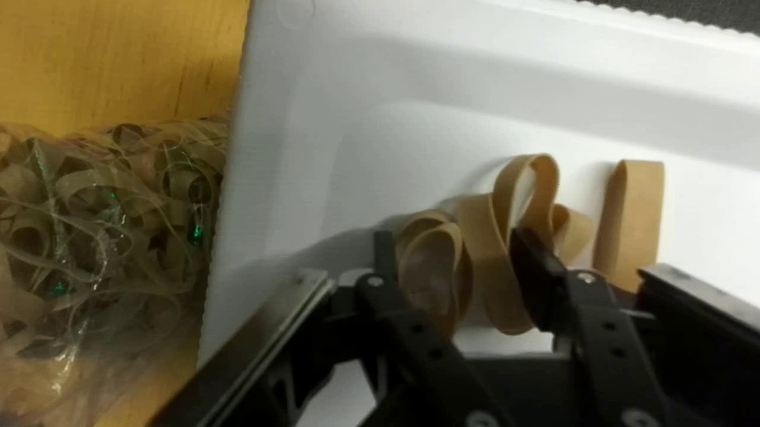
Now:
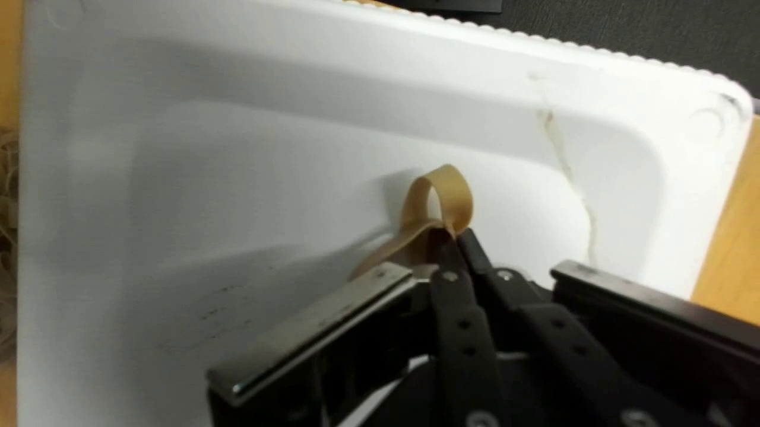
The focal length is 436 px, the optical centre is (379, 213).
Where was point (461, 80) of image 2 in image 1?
[673, 83]
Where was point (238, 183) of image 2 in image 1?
[434, 178]
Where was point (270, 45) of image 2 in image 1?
[483, 45]
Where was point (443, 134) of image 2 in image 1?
[646, 136]
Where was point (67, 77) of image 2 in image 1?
[286, 73]
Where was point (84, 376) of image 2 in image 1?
hidden
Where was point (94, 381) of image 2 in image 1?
hidden
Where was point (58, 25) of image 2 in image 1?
[284, 24]
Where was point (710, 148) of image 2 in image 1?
out of view
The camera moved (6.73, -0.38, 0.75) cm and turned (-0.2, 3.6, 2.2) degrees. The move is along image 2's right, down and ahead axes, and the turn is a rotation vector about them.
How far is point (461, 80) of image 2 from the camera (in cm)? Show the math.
In image 1: (673, 83)
Lens distortion: small
Without the rotation = (673, 83) rotated by (0.2, -3.6, -2.2) degrees = (630, 76)
Disparity in x = 630 − 461 = 169 px
Pixels from centre = 630 − 379 = 251 px
Depth = (focal length × move right − pixels from centre × move ahead) ÷ disparity = (436 × 6.73 − 251 × 0.75) ÷ 169 = (2934.28 − 188.25) ÷ 169 = 2746.03 ÷ 169 = 16.2 cm
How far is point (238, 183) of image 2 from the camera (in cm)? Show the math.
In image 1: (434, 178)
Lens distortion: small
Without the rotation = (434, 178) rotated by (0.2, -3.6, -2.2) degrees = (405, 175)
Disparity in x = 405 − 238 = 167 px
Pixels from centre = 405 − 379 = 26 px
Depth = (focal length × move right − pixels from centre × move ahead) ÷ disparity = (436 × 6.73 − 26 × 0.75) ÷ 167 = (2934.28 − 19.5) ÷ 167 = 2914.78 ÷ 167 = 17.5 cm
